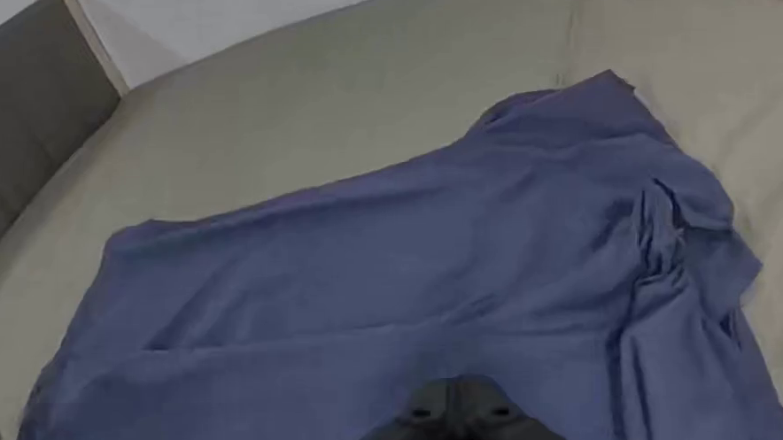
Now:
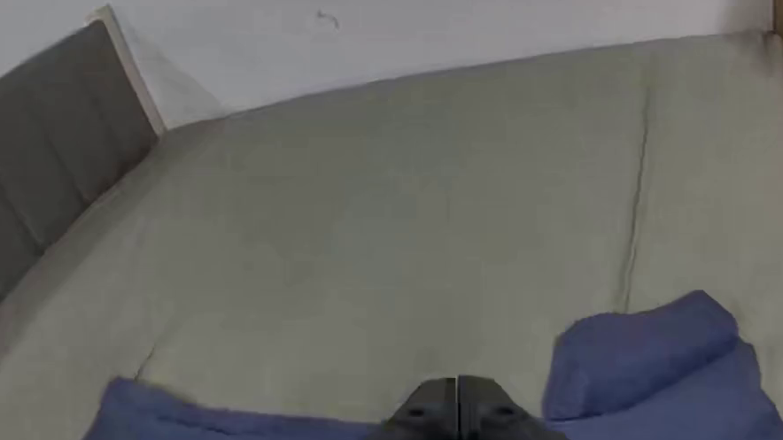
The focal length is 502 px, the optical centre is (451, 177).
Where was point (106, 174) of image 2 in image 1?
[73, 136]
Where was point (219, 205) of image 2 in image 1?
[175, 139]
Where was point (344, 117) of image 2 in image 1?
[292, 47]
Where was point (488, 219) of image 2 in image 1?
[419, 105]
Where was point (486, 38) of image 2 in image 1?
out of view
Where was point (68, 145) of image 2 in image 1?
[34, 111]
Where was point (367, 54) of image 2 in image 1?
out of view
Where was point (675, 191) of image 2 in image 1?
[600, 62]
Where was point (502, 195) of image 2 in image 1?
[434, 84]
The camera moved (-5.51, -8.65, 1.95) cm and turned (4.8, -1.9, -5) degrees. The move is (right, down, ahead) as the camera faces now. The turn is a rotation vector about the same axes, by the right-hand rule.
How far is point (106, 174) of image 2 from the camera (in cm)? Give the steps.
Same point in image 1: (73, 136)
Lens distortion: too large to triangulate
Depth by eye ≈ 101.9 cm
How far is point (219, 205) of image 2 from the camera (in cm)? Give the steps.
Same point in image 1: (175, 139)
Lens distortion: too large to triangulate
Depth by eye ≈ 77.4 cm
